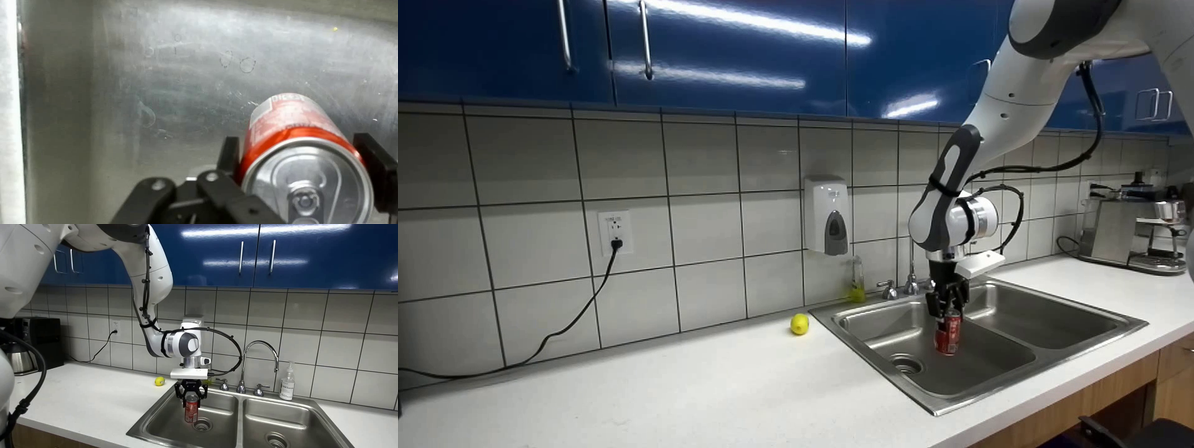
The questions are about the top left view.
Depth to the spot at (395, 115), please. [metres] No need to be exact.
Seen from the camera, the spot at (395, 115) lies at a depth of 0.33 metres.

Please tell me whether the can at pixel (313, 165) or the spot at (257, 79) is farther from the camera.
Of the pair the can at pixel (313, 165) and the spot at (257, 79), the one farther out is the spot at (257, 79).

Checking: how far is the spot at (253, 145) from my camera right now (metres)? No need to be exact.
The range from the camera to the spot at (253, 145) is 0.15 metres.

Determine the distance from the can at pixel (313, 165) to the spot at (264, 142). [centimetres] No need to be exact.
The actual distance between the can at pixel (313, 165) and the spot at (264, 142) is close to 2 centimetres.

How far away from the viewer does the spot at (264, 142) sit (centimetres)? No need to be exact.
The spot at (264, 142) appears at a camera distance of 14 centimetres.

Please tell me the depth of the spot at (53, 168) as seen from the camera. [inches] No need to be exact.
The camera is separated from the spot at (53, 168) by 12 inches.

